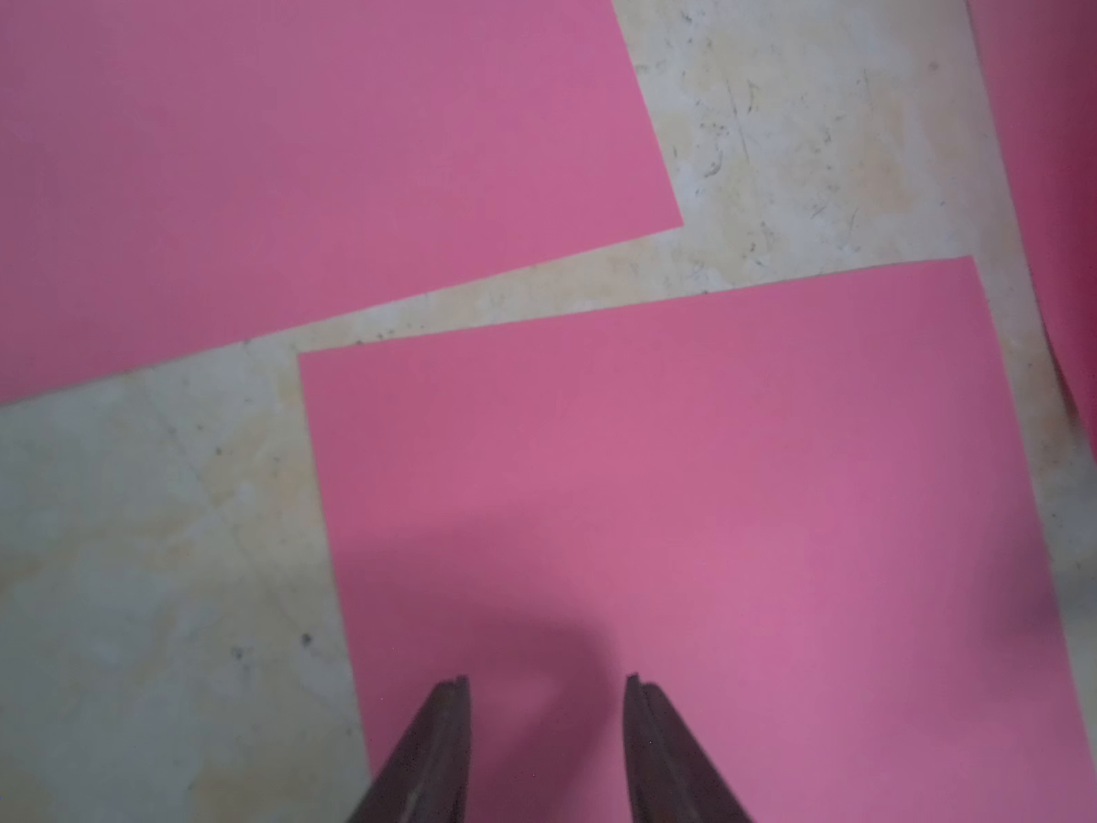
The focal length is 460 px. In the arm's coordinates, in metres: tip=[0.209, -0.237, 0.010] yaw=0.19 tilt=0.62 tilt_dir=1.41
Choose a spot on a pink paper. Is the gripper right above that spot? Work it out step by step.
Pink paper: pixel (712, 492)
Where the gripper would land: (528, 687)
Error right in the image ≈ 0.046 m
Error up in the image ≈ 0.037 m
Image right, in the arm's axes = (cos(yaw), sin(yaw)) = (cos(0.19), sin(0.19)) = (0.982, 0.189)
Image up, in the arm's axes = (-sin(yaw), cos(yaw)) = (-0.189, 0.982)
Move = error right × image right + error up × image up = 0.046 × (0.982, 0.189) + 0.037 × (-0.189, 0.982) = (0.038, 0.045) m
Goal = tip + move = (0.209, -0.237) + (0.038, 0.045) = (0.247, -0.192) m
Distance to move = √(0.038² + 0.045²) = 0.059 m
Lined up (within 0.02 m)? 0.059 ≥ 0.02, so no
